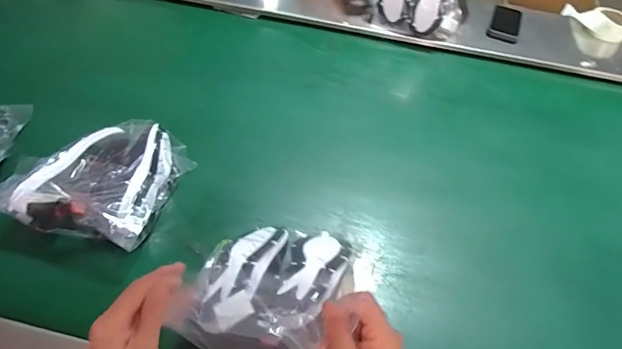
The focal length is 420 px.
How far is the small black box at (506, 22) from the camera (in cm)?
102.6
